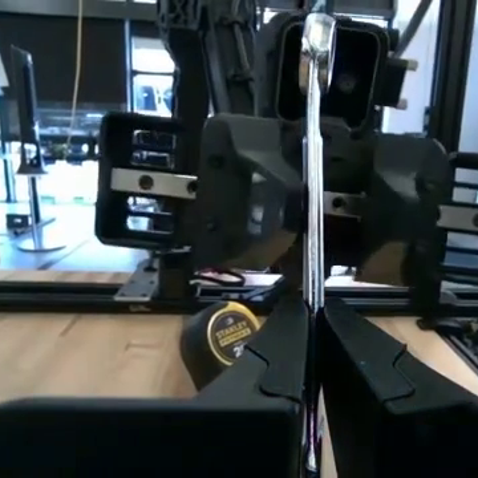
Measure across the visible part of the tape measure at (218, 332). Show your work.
Real size ≈ 8.1 cm
Endpoints: (184, 361), (247, 309)
Size in pixels = √((247 - 184)² + (361 - 309)²) = 82 px
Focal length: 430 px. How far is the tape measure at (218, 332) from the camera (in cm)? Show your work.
Depth = focal length × real size / size in pixels = 430 × 8.1 / 82 = 42.5 cm
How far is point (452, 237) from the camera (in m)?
0.201
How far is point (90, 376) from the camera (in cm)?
45.1
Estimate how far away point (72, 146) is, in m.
4.095
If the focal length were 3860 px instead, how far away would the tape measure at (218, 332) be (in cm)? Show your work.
Depth = focal length × real size / size in pixels = 3860 × 8.1 / 82 = 381.3 cm
